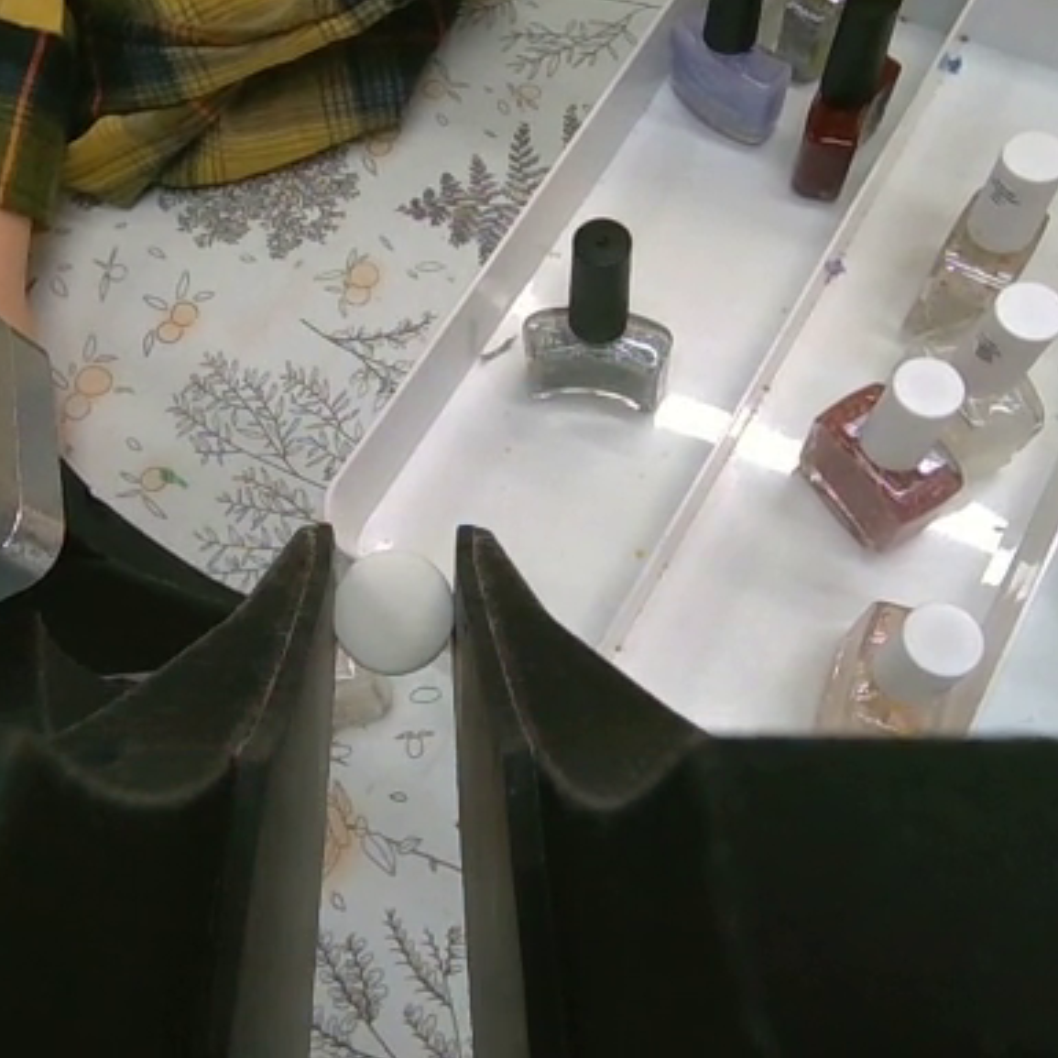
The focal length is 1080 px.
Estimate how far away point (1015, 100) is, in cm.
34.3
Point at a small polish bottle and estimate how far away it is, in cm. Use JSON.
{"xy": [586, 347], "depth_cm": 29.3}
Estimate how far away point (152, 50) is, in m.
0.34
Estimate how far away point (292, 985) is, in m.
0.08
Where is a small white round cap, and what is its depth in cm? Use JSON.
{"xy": [1007, 210], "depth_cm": 26.6}
